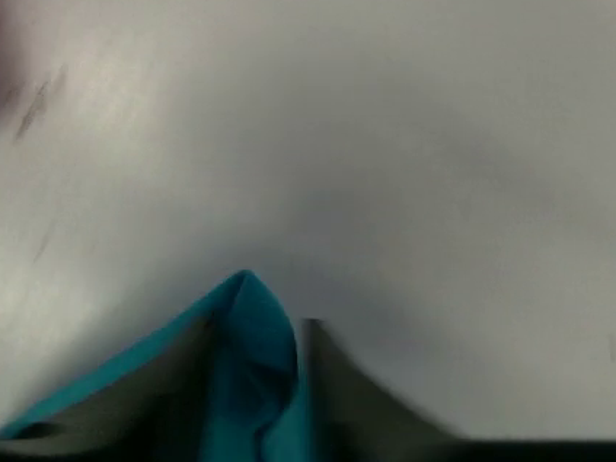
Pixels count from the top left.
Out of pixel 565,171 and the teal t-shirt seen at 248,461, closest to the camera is the teal t-shirt seen at 248,461.
